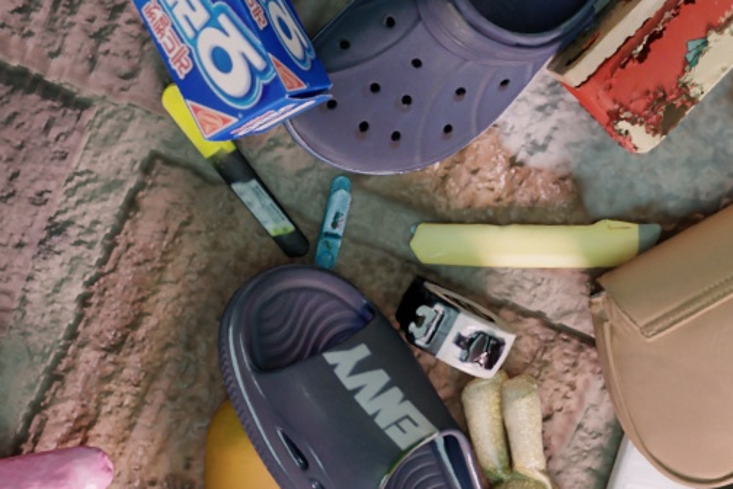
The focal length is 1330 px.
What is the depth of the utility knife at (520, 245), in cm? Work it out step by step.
Edges: (409, 247), (656, 242)
Physical size across the view ≈ 14.8 cm
Size in the image = √((656 − 409)² + (247 − 242)²) = 247 px
Distance from the camera = focal length × physical size / size in the image = 1330 × 14.8 / 247 = 79.7 cm
